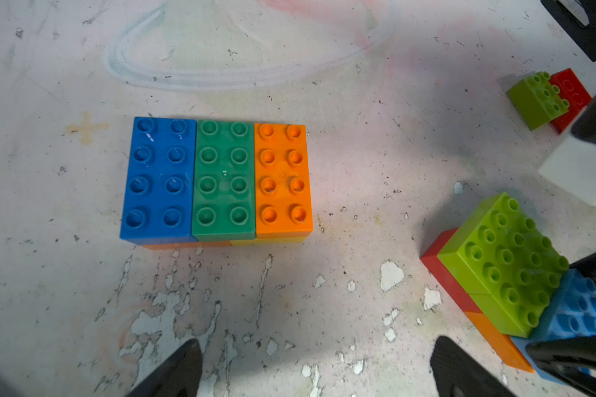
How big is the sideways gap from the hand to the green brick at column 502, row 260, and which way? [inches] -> right: 4.5 in
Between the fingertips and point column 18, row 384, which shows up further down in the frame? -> point column 18, row 384
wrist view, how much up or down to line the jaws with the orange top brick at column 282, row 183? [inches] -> up: 1.3 in
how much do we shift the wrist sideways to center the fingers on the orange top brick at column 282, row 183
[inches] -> left: 0.8 in
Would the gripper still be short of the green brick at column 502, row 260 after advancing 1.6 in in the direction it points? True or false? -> true
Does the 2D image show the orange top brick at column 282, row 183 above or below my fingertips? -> above
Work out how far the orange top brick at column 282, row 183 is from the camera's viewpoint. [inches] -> 5.6 in
